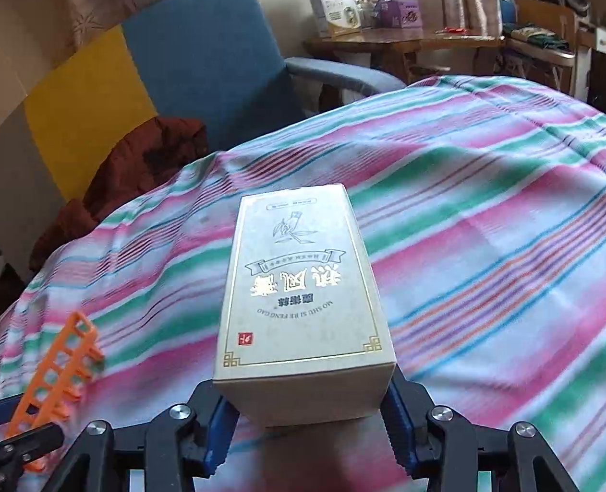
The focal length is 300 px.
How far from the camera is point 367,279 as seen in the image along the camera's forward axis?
94 mm

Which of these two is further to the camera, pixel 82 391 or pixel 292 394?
pixel 82 391

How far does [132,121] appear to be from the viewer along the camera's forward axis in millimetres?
639

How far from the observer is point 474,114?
26.0cm

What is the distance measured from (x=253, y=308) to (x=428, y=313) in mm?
87

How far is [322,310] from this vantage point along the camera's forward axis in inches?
3.43

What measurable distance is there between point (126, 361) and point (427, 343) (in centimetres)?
17.7

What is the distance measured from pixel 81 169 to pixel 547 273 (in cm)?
94.1

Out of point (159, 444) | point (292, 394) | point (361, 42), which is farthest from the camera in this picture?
point (361, 42)

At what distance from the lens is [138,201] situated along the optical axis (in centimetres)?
30.6

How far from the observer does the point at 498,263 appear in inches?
5.36

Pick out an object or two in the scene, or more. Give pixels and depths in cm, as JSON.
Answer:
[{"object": "wooden table", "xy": [407, 44], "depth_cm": 56.1}, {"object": "cream carton", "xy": [306, 296], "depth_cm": 9.2}]

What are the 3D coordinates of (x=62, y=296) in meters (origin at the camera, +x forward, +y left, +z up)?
(0.202, 0.223, -0.039)

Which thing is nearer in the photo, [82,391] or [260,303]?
[260,303]

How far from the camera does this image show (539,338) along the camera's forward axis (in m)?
0.100

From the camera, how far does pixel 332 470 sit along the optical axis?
0.299 feet

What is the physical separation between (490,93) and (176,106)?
0.703 m

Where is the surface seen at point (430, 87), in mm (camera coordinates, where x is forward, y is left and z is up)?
(335, -171, 222)
